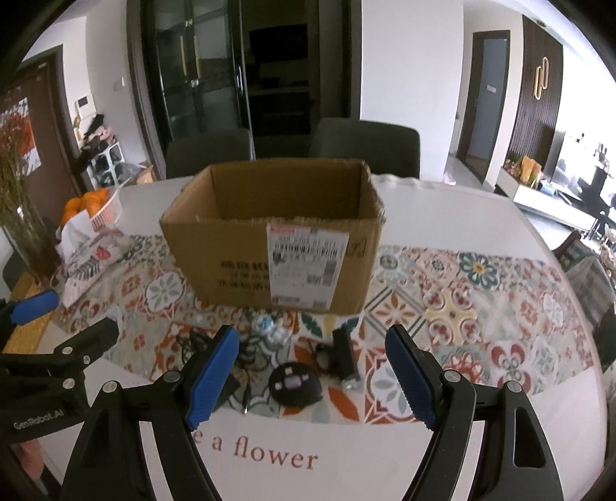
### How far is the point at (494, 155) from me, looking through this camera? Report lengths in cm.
190.0

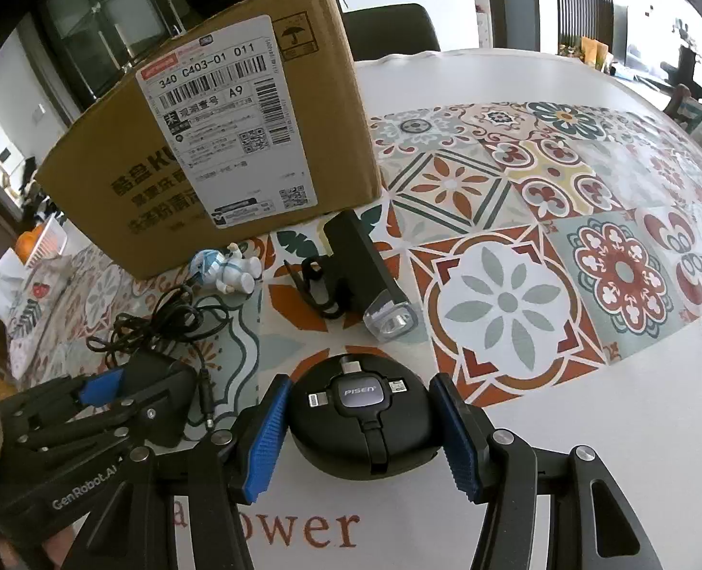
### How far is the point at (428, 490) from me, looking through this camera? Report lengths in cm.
10.1

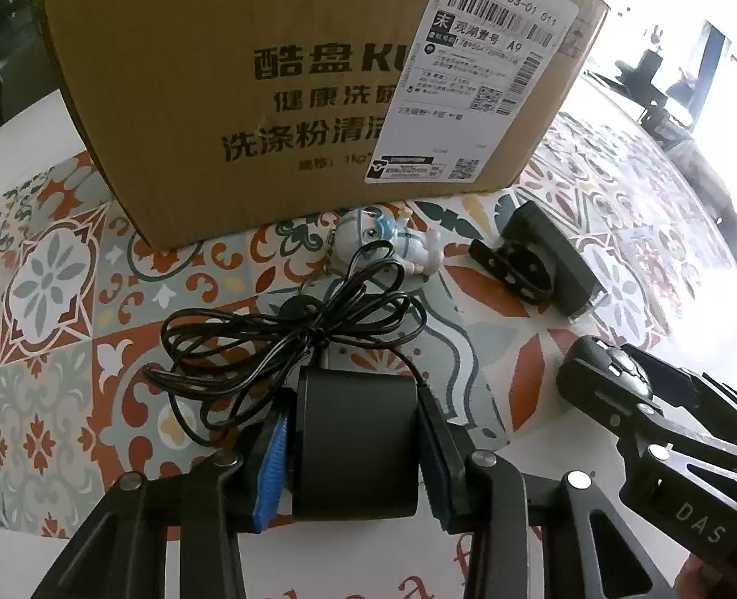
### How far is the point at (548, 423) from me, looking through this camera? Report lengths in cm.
13.8

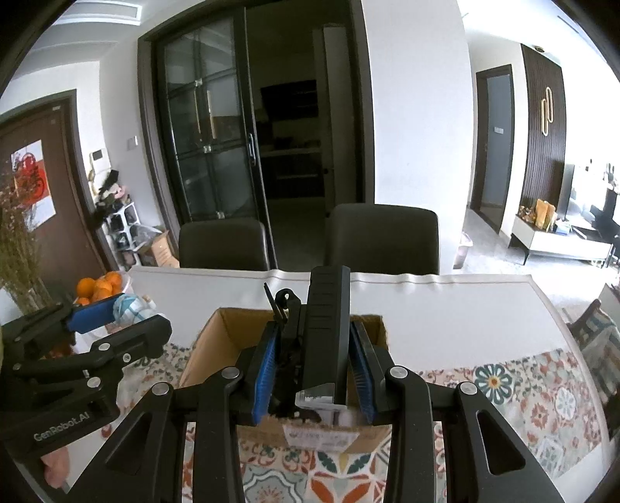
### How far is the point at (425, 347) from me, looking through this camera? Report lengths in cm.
40.8

